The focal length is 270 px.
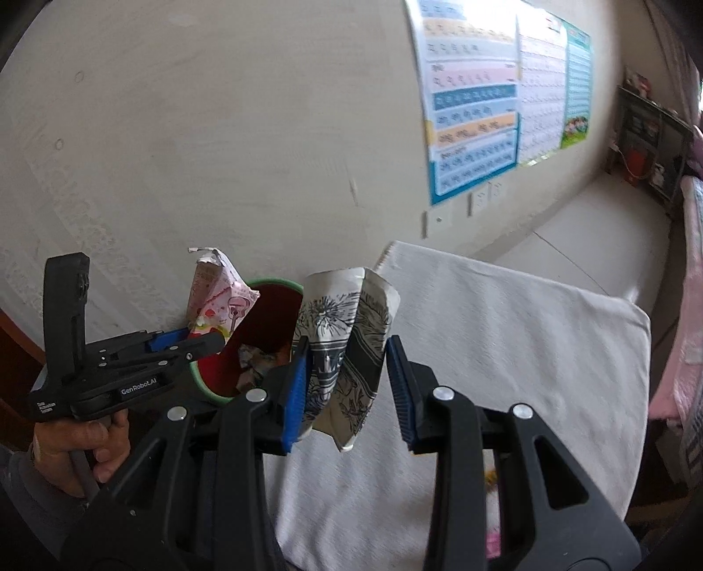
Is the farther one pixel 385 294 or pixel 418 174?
pixel 418 174

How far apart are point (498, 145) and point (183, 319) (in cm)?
92.6

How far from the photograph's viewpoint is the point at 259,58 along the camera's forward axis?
28.9cm

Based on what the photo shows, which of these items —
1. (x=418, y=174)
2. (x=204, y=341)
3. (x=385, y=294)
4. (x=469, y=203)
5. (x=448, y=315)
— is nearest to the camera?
(x=385, y=294)

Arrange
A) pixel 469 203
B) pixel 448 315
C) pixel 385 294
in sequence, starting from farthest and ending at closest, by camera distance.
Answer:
1. pixel 469 203
2. pixel 448 315
3. pixel 385 294

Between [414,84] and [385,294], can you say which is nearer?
[385,294]

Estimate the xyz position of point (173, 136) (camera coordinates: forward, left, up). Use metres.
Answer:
(0.305, 0.267, 0.211)

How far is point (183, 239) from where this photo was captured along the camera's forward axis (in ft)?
1.36

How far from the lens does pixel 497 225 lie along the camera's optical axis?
0.86 m

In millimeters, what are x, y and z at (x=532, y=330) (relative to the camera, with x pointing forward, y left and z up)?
(327, -271, -81)

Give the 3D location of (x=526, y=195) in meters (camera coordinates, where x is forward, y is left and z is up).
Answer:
(0.852, -0.686, 0.311)

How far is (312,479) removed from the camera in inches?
10.30

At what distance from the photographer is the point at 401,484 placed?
24.2 cm

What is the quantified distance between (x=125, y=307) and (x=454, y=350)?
2.033 ft

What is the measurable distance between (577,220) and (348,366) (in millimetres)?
1535

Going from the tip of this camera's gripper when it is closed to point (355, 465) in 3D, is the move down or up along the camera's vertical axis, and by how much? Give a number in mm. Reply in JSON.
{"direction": "down", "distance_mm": 194}

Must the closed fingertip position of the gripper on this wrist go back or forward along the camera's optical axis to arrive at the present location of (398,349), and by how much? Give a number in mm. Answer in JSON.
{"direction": "back", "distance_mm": 29}

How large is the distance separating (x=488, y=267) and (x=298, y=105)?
0.42 metres

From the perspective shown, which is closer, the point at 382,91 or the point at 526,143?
the point at 382,91

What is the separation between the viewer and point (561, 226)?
1.01m

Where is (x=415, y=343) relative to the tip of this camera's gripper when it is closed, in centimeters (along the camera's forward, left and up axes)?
(23.6, -9.2, -5.9)

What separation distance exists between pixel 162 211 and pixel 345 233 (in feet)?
1.23

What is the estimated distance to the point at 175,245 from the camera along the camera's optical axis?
1.352 ft

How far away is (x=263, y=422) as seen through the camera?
0.223ft

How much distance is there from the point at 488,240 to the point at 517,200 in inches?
7.81

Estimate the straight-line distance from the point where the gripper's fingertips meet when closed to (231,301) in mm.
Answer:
126

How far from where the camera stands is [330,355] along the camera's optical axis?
106mm
